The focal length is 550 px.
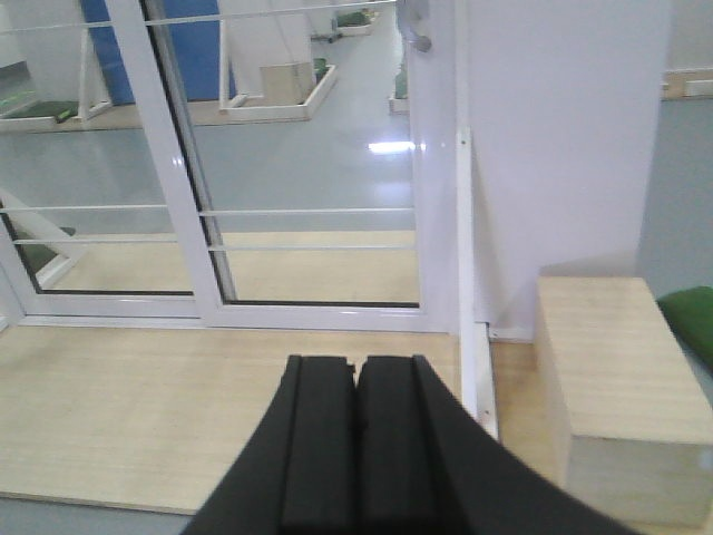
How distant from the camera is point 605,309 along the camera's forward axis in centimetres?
116.3

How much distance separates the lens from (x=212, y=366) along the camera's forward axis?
58.72 inches

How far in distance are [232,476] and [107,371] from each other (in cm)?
161.2

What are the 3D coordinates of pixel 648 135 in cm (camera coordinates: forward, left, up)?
(115.5, -61.7, 23.6)

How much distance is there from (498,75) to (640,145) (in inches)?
13.17

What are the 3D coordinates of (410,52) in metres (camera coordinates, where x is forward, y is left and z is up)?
(1.244, -0.129, 0.441)

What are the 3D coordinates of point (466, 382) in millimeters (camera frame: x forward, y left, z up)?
(1157, -237, -282)

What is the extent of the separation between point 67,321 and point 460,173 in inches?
53.22

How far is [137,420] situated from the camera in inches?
52.37

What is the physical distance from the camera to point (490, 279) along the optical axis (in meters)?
1.416

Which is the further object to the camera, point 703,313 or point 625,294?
point 703,313

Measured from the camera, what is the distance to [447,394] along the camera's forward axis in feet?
0.370

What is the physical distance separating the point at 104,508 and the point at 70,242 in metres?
0.830

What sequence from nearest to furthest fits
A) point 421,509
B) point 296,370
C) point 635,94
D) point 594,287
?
1. point 421,509
2. point 296,370
3. point 635,94
4. point 594,287

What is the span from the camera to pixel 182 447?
1.233 m

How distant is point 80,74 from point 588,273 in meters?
1.366

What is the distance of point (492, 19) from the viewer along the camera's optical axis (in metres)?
1.173

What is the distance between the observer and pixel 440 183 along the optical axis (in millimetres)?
1381

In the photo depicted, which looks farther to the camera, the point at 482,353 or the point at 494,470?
the point at 482,353

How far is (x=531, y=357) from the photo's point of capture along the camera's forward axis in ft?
4.441

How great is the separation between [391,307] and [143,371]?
707 mm

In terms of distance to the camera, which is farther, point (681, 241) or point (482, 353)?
point (681, 241)

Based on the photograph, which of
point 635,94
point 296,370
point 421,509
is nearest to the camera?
point 421,509
